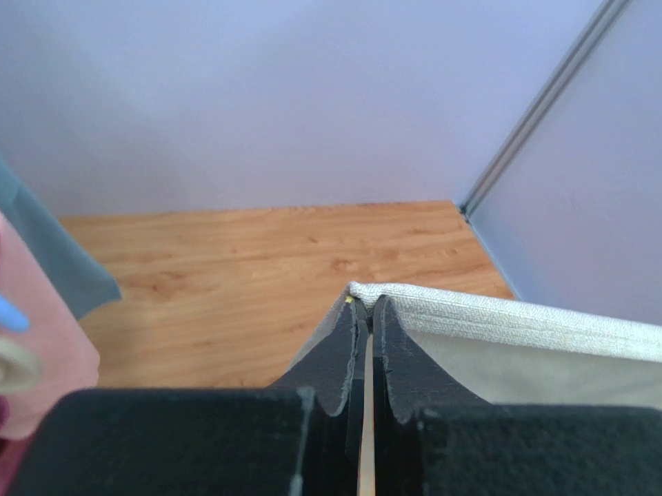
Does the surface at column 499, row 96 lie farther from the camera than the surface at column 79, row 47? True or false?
True
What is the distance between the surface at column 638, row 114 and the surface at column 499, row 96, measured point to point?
24.5 cm
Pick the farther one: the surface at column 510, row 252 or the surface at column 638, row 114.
The surface at column 510, row 252
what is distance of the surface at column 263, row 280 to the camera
75.8 cm
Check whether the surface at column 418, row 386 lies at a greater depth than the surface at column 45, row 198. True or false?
False
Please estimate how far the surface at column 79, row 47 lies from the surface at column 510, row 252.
86.9 cm
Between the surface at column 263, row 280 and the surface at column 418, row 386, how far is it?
69.2 cm
